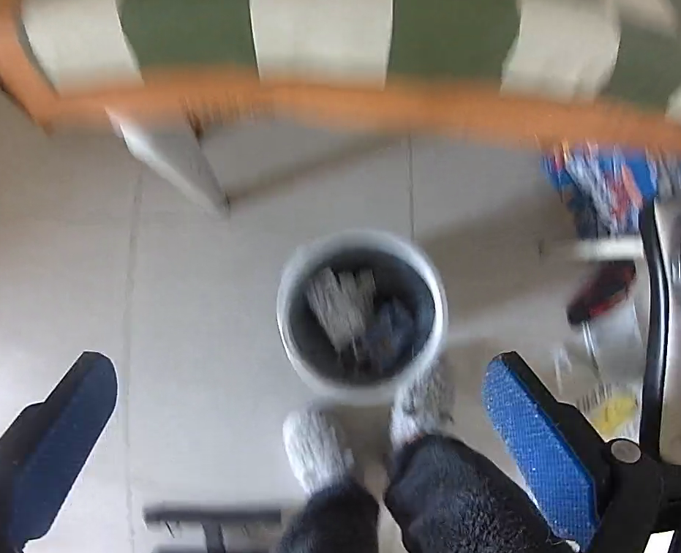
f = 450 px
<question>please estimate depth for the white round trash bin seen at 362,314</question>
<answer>79.9 cm.</answer>
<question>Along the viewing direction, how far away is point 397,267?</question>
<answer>73.3 cm.</answer>
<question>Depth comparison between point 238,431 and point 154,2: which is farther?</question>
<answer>Point 238,431.</answer>
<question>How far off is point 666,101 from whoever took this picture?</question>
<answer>25.2 cm.</answer>
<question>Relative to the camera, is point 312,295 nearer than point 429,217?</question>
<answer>Yes.</answer>
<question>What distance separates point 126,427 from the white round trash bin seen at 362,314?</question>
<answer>57.3 cm.</answer>
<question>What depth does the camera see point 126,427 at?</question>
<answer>86.5 cm.</answer>
